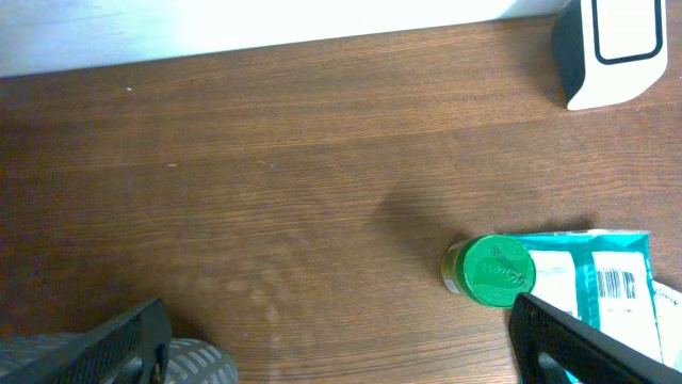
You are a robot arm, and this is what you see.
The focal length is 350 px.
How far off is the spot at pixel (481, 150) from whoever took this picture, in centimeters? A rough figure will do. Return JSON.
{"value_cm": 43}
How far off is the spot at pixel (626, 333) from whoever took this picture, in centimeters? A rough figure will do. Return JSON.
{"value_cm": 35}
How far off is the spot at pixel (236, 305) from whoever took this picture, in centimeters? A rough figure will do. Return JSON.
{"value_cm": 40}
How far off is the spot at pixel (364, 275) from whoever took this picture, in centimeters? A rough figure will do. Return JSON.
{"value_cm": 40}
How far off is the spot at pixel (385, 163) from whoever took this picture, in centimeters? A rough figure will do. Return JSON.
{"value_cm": 43}
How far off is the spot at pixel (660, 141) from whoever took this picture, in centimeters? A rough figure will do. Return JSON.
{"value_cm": 42}
